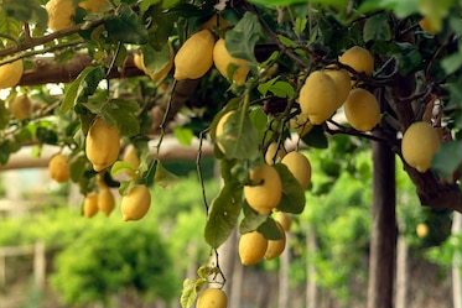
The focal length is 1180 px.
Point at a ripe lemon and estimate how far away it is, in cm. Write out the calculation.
Location: (102, 145)
Edge pixels: (100, 118), (102, 170)
Apparent size = √((102 − 100)² + (170 − 118)²) = 52 px
Real size ≈ 9.5 cm
Distance from the camera = focal length × real size ÷ apparent size = 1180 × 9.5 ÷ 52 = 215.6 cm
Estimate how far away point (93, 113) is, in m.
2.154
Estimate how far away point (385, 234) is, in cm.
272.5
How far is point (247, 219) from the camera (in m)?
2.010
